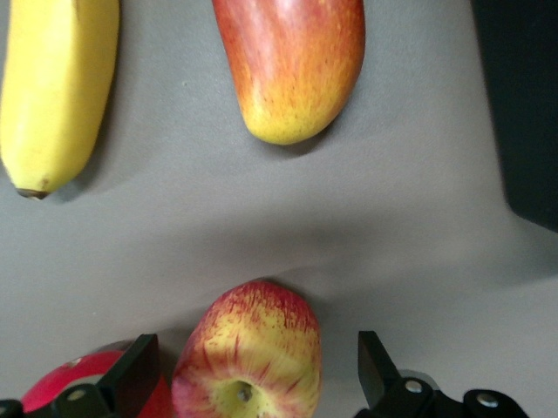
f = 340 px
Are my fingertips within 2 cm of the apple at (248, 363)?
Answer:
no
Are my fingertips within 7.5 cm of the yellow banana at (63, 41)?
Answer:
no
